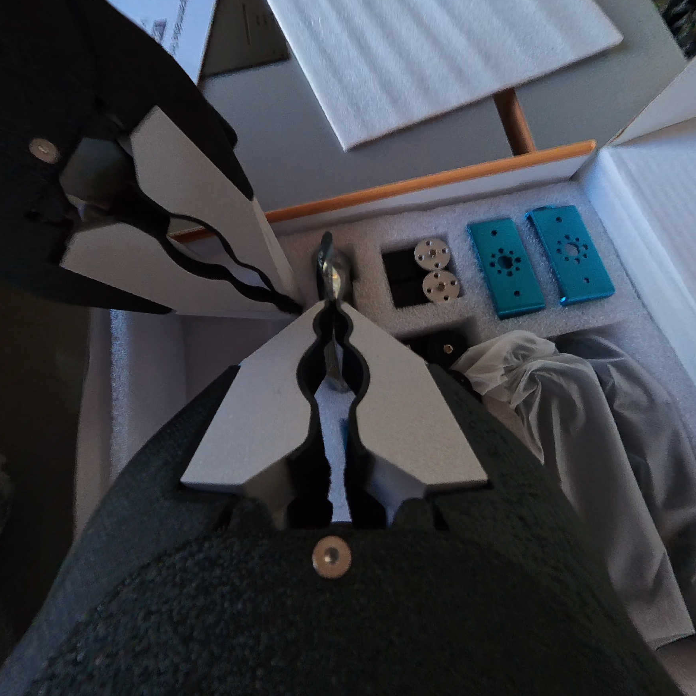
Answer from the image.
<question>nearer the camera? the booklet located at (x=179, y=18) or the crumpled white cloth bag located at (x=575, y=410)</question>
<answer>crumpled white cloth bag</answer>
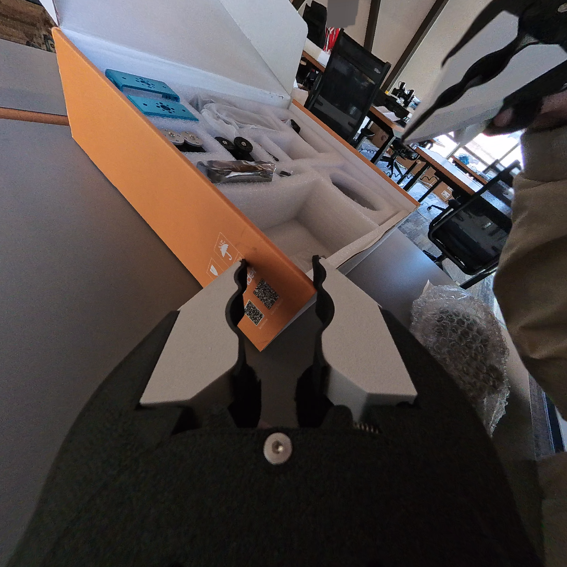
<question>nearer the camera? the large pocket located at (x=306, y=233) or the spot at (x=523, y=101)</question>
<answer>spot at (x=523, y=101)</answer>
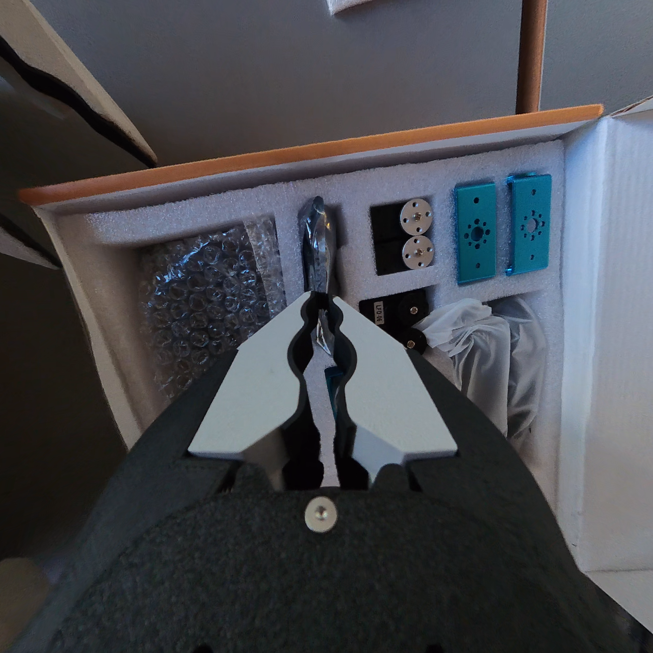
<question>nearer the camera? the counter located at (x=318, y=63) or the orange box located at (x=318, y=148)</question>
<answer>orange box</answer>
